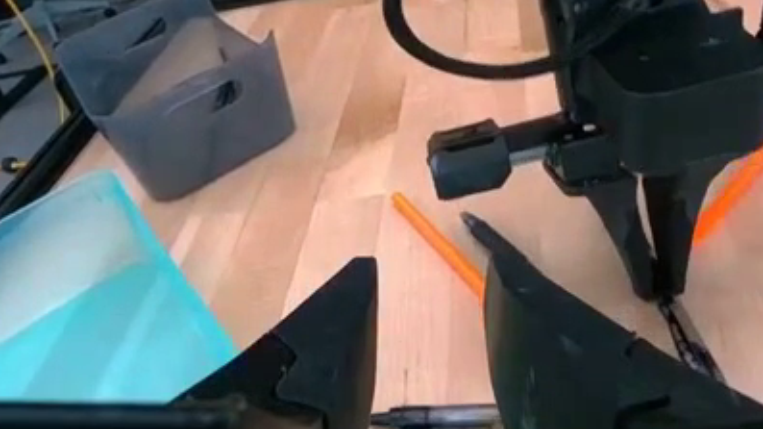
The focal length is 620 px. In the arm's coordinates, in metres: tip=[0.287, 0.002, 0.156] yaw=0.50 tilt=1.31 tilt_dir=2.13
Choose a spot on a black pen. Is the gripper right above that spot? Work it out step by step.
Black pen: pixel (471, 420)
Spot straight below the gripper: below the image
Gap right in the image ≈ -0.004 m
Gap up in the image ≈ 0.078 m
Image right, in the arm's axes = (cos(yaw), sin(yaw)) = (cos(0.50), sin(0.50)) = (0.878, 0.479)
Image up, in the arm's axes = (-sin(yaw), cos(yaw)) = (-0.479, 0.878)
Move = gap right × image right + gap up × image up = -0.004 × (0.878, 0.479) + 0.078 × (-0.479, 0.878) = (-0.041, 0.067) m
Goal = tip + move = (0.287, 0.002) + (-0.041, 0.067) = (0.246, 0.069) m
Length of the move = √((-0.041)² + 0.067²) = 0.079 m
Lined up (within 0.02 m)? 0.079 ≥ 0.02, so no
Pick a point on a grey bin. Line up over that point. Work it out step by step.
Grey bin: pixel (172, 131)
Spot straight below the gripper: below the image
Gap right in the image ≈ -0.174 m
Gap up in the image ≈ 0.283 m
Image right, in the arm's axes = (cos(yaw), sin(yaw)) = (cos(0.50), sin(0.50)) = (0.878, 0.479)
Image up, in the arm's axes = (-sin(yaw), cos(yaw)) = (-0.479, 0.878)
Move = gap right × image right + gap up × image up = -0.174 × (0.878, 0.479) + 0.283 × (-0.479, 0.878) = (-0.288, 0.165) m
Goal = tip + move = (0.287, 0.002) + (-0.288, 0.165) = (-0.001, 0.167) m
Length of the move = √((-0.288)² + 0.165²) = 0.332 m
Lined up to begin with (within 0.02 m)? 0.332 ≥ 0.02, so no
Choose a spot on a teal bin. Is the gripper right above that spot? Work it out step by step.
Teal bin: pixel (52, 314)
Spot straight below the gripper: below the image
Gap right in the image ≈ -0.256 m
Gap up in the image ≈ 0.192 m
Image right, in the arm's axes = (cos(yaw), sin(yaw)) = (cos(0.50), sin(0.50)) = (0.878, 0.479)
Image up, in the arm's axes = (-sin(yaw), cos(yaw)) = (-0.479, 0.878)
Move = gap right × image right + gap up × image up = -0.256 × (0.878, 0.479) + 0.192 × (-0.479, 0.878) = (-0.317, 0.046) m
Goal = tip + move = (0.287, 0.002) + (-0.317, 0.046) = (-0.030, 0.048) m
Length of the move = √((-0.317)² + 0.046²) = 0.320 m
Lined up (within 0.02 m)? 0.320 ≥ 0.02, so no
